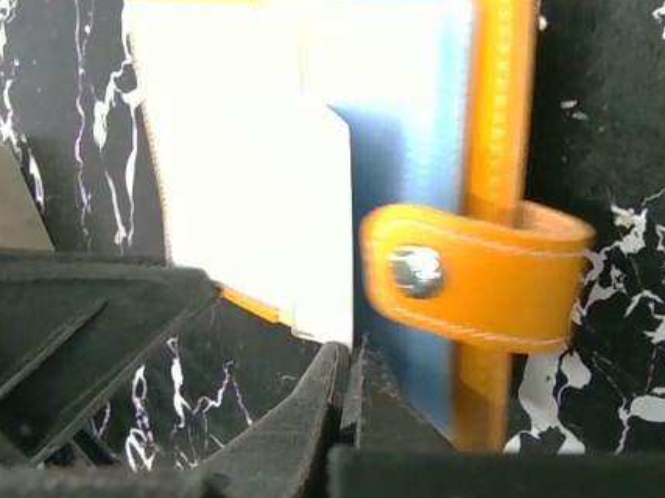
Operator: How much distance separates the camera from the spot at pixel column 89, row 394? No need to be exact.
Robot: Approx. 22cm.
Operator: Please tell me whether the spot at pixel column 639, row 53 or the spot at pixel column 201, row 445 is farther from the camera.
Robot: The spot at pixel column 201, row 445.
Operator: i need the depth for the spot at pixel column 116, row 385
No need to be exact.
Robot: Approx. 22cm.
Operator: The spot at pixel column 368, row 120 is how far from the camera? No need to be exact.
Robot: Approx. 15cm.
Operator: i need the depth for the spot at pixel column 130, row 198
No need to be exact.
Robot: Approx. 29cm.
